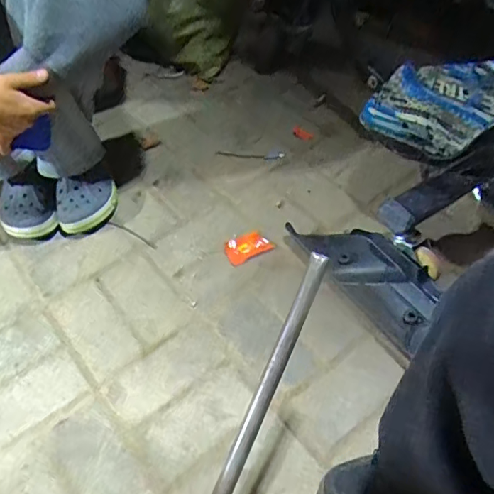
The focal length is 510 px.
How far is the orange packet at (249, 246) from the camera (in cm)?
94.8
